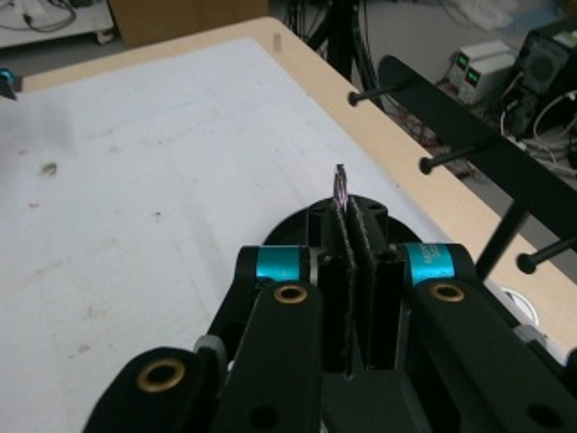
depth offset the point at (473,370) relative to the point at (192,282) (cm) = -31.6
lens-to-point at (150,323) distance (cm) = 34.3
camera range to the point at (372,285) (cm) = 8.0
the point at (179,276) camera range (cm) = 37.2
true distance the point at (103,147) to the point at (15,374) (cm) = 27.3
